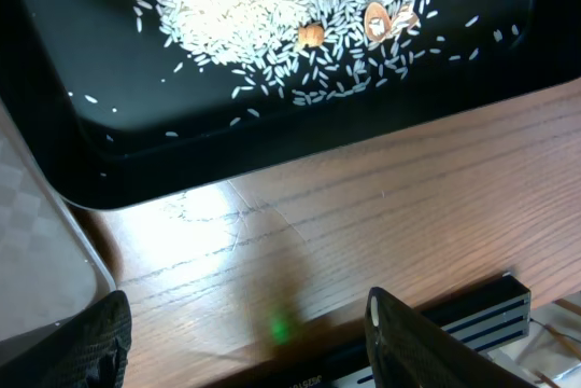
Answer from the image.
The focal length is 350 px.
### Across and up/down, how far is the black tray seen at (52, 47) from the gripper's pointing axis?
Left by 3.5 inches, up by 2.6 inches.

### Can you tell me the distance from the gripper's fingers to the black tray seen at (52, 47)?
Approximately 5.9 inches.

